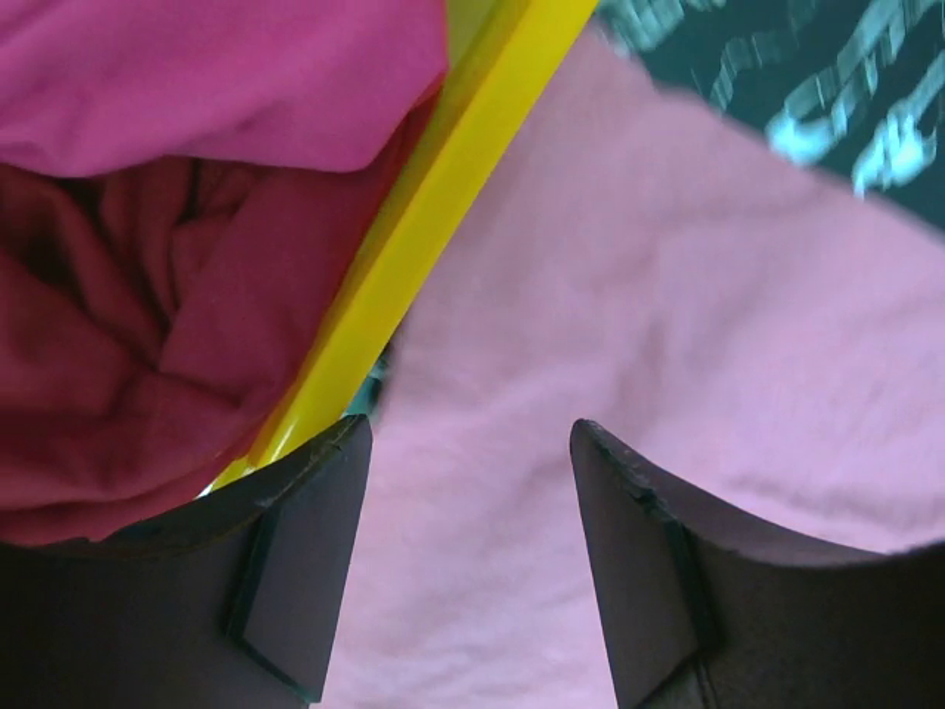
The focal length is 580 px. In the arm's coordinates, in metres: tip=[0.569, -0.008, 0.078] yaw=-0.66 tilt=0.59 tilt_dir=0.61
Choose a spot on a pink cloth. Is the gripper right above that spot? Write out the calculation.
Pink cloth: at (112, 84)
Spot straight below the gripper: (436, 362)
Gap right in the image ≈ -0.074 m
Gap up in the image ≈ 0.081 m
Image right, in the arm's axes = (cos(yaw), sin(yaw)) = (cos(-0.66), sin(-0.66)) = (0.790, -0.613)
Image up, in the arm's axes = (-sin(yaw), cos(yaw)) = (0.613, 0.790)
Move = gap right × image right + gap up × image up = -0.074 × (0.790, -0.613) + 0.081 × (0.613, 0.790) = (-0.009, 0.109) m
New position = tip + move = (0.569, -0.008) + (-0.009, 0.109) = (0.560, 0.101) m
Distance to move = √((-0.009)² + 0.109²) = 0.109 m
Lined up (within 0.02 m)? 0.109 ≥ 0.02, so no
